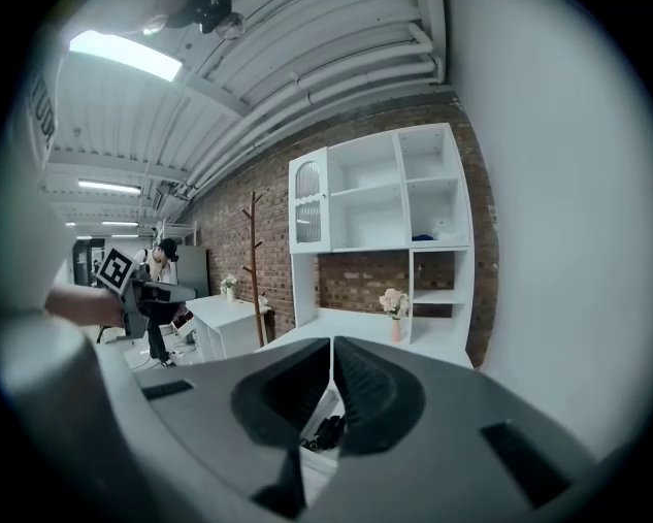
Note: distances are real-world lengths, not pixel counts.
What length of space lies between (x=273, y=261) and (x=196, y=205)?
2741mm

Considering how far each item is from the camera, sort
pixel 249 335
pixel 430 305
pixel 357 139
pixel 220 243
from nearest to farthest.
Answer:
pixel 357 139
pixel 430 305
pixel 249 335
pixel 220 243

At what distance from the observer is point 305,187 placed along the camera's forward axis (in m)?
0.922

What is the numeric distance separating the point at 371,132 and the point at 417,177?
0.568m

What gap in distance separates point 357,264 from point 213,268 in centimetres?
235.1

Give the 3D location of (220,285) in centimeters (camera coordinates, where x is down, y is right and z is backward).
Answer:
(35.9, -162.6, -213.4)

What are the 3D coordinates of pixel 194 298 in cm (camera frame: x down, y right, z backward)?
(57.7, -208.0, -202.4)

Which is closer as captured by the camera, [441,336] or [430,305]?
[441,336]

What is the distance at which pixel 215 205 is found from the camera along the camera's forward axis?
218.6 centimetres

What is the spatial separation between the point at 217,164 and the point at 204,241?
4.534ft

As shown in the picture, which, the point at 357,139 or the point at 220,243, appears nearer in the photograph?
the point at 357,139

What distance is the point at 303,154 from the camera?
4.305 ft

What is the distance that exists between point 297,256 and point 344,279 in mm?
387

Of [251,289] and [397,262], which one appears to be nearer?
[397,262]

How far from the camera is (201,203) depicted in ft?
8.220

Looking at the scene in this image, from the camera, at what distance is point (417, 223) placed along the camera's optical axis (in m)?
0.832

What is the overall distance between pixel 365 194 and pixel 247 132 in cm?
154.3

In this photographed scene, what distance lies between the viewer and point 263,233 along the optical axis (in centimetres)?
158.9

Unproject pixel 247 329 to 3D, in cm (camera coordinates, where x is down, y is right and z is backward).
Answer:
(60.7, -71.5, -125.8)

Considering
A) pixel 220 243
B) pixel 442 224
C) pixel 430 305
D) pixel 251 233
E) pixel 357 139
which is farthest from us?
pixel 220 243

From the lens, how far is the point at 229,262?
6.433 feet

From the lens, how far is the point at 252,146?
4.782 feet

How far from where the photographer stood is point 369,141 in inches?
29.63
